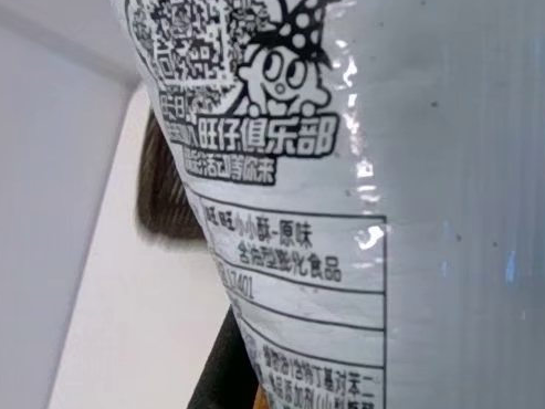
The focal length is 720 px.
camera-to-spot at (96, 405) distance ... 27.7 inches
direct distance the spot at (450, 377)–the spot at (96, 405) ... 27.1 inches
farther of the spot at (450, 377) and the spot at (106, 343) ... the spot at (106, 343)
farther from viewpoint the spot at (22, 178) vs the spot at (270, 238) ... the spot at (22, 178)
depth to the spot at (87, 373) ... 28.8 inches
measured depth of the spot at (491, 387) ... 2.5 inches
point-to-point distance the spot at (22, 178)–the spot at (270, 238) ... 28.7 inches
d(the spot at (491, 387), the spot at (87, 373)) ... 28.1 inches
